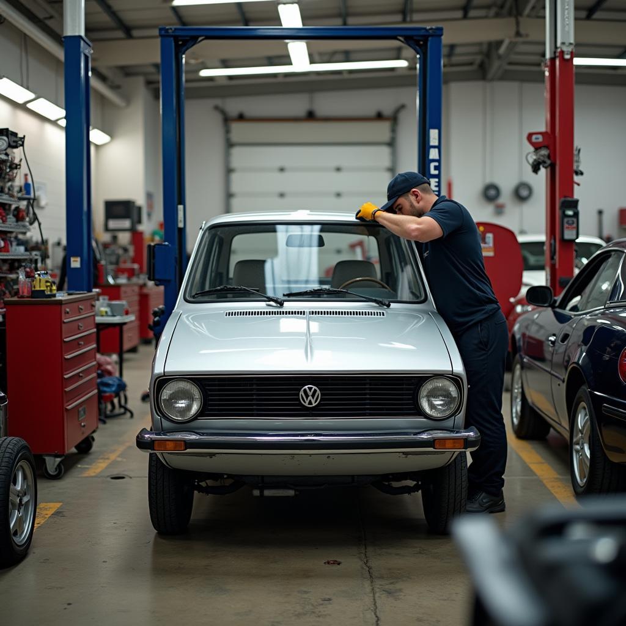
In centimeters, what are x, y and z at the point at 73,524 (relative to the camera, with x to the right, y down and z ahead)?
(-129, 114, 445)

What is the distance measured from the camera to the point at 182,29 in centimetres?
562

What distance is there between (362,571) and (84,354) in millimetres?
2908

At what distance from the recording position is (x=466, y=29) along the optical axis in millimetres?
14898

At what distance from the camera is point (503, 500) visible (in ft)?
15.0

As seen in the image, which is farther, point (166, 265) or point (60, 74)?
point (60, 74)

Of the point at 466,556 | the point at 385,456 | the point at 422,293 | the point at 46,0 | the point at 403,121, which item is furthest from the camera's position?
the point at 403,121

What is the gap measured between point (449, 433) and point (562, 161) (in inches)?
223

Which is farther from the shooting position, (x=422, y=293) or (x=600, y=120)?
(x=600, y=120)

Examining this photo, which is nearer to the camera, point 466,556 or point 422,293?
point 466,556

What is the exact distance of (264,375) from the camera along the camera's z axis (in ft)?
12.2

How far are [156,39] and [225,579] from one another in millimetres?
12884

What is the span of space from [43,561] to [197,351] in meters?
1.22

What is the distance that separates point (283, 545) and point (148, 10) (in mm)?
11612

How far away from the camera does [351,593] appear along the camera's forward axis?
3439mm

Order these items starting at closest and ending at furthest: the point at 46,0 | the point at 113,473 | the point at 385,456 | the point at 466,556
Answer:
the point at 466,556, the point at 385,456, the point at 113,473, the point at 46,0

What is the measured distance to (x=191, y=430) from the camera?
147 inches

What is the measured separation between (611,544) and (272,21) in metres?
14.7

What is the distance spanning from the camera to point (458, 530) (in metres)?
1.30

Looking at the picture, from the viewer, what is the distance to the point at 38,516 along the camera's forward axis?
15.1 feet

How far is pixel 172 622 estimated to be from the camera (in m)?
3.16

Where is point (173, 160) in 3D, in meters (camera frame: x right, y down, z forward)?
(-0.96, -1.05, 5.70)

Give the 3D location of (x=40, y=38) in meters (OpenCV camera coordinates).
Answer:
(-4.01, -4.03, 12.12)
